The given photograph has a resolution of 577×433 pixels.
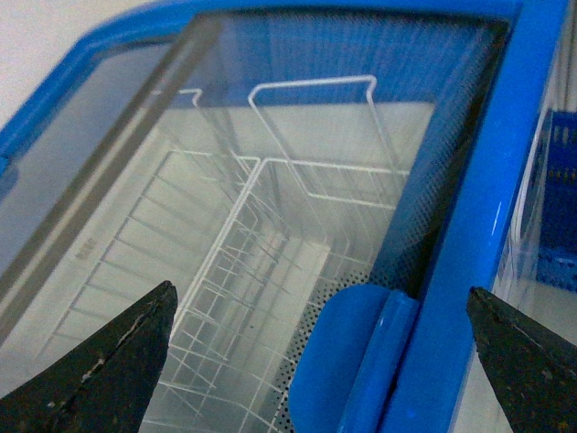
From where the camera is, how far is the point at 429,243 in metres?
0.19

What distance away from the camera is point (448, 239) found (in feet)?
0.58

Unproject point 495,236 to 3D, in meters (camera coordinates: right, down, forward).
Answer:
(0.096, 0.009, 0.168)

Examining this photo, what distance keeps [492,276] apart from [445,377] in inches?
1.98

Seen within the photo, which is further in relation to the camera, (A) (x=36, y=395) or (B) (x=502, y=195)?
(B) (x=502, y=195)

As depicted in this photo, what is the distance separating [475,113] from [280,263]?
48.8 cm

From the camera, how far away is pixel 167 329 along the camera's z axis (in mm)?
96

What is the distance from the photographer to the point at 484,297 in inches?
3.72

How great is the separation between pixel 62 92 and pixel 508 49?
0.56m

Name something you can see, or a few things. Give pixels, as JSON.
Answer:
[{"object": "blue crate", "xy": [559, 216]}, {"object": "handle", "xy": [348, 362]}]

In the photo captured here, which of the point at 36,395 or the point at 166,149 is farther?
the point at 166,149

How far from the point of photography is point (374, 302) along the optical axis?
7.26 inches

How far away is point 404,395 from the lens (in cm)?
15.0

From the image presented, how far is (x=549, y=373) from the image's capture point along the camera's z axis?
72 mm

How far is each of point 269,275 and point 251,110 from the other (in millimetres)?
333

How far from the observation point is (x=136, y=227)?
571 millimetres

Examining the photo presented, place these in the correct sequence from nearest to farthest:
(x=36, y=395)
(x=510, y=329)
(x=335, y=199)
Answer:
1. (x=36, y=395)
2. (x=510, y=329)
3. (x=335, y=199)

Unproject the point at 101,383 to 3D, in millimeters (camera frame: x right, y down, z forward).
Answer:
(-35, 31, 68)
